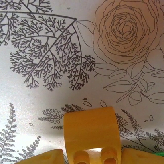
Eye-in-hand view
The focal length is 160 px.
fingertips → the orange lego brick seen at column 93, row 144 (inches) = 0.3
